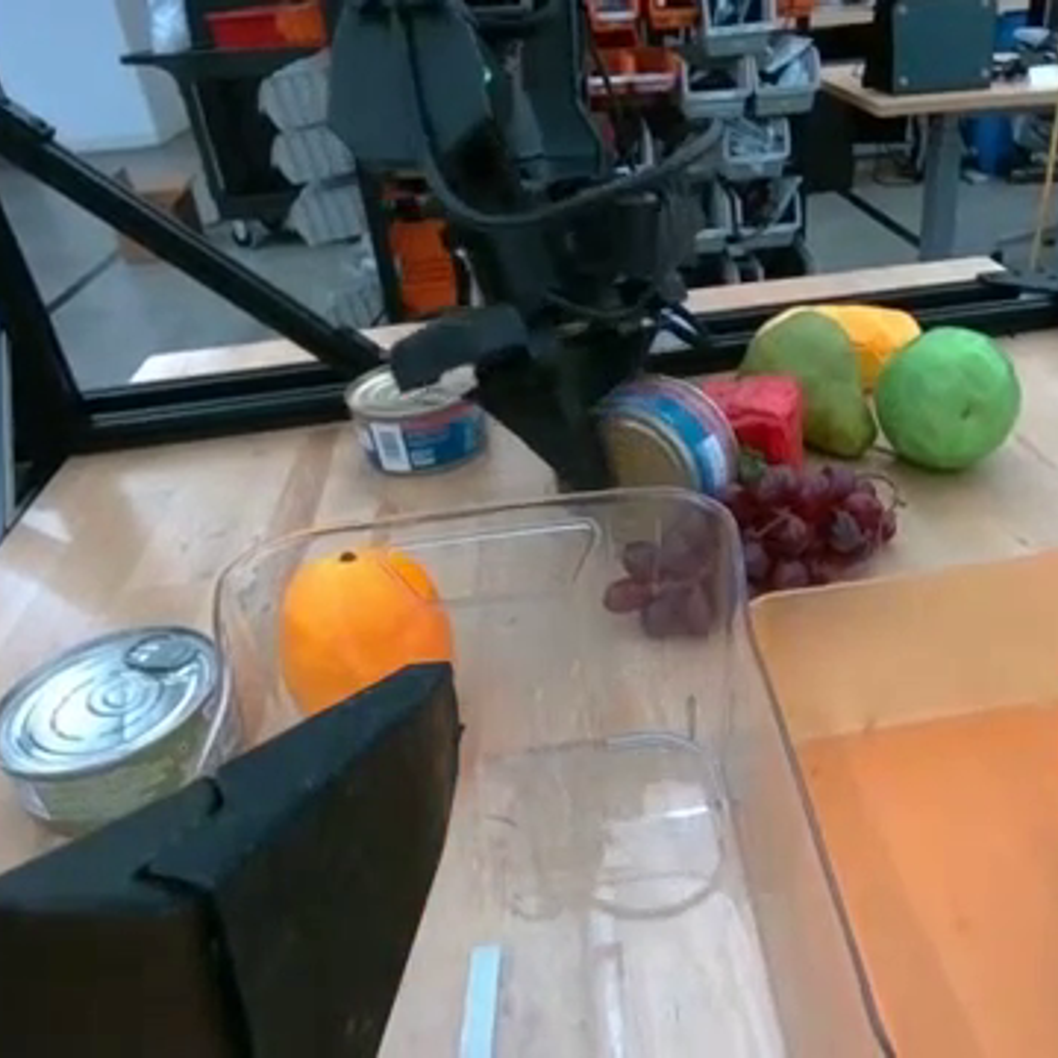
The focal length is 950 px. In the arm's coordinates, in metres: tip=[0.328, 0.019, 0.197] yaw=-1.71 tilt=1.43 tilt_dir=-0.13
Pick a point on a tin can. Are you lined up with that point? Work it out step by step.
Tin can: pixel (110, 724)
Spot straight below the gripper: below the image
Error right in the image ~ -0.235 m
Error up in the image ~ 0.189 m
Image right, in the arm's axes = (cos(yaw), sin(yaw)) = (cos(-1.71), sin(-1.71)) = (-0.139, -0.990)
Image up, in the arm's axes = (-sin(yaw), cos(yaw)) = (0.990, -0.139)
Move = error right * image right + error up * image up = -0.235 * (-0.139, -0.990) + 0.189 * (0.990, -0.139) = (0.220, 0.206) m
Goal = tip + move = (0.328, 0.019) + (0.220, 0.206) = (0.548, 0.225) m
Distance to move = sqrt(0.220**2 + 0.206**2) = 0.301 m
Lined up (within 0.02 m)? 0.301 >= 0.02, so no
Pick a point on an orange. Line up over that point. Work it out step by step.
Orange: pixel (362, 615)
Spot straight below the gripper: below the image
Error right in the image ~ -0.138 m
Error up in the image ~ 0.214 m
Image right, in the arm's axes = (cos(yaw), sin(yaw)) = (cos(-1.71), sin(-1.71)) = (-0.139, -0.990)
Image up, in the arm's axes = (-sin(yaw), cos(yaw)) = (0.990, -0.139)
Move = error right * image right + error up * image up = -0.138 * (-0.139, -0.990) + 0.214 * (0.990, -0.139) = (0.231, 0.107) m
Goal = tip + move = (0.328, 0.019) + (0.231, 0.107) = (0.559, 0.126) m
Distance to move = sqrt(0.231**2 + 0.107**2) = 0.255 m
Lined up before moving (within 0.02 m)? 0.255 >= 0.02, so no
